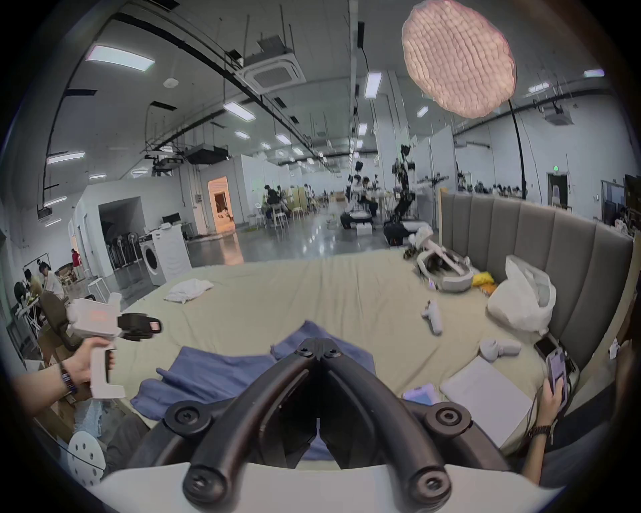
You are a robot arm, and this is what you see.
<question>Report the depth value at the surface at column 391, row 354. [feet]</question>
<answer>1.4ft.</answer>
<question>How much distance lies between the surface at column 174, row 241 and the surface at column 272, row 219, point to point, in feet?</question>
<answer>13.4ft.</answer>
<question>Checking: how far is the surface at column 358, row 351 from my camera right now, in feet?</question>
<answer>1.5ft.</answer>
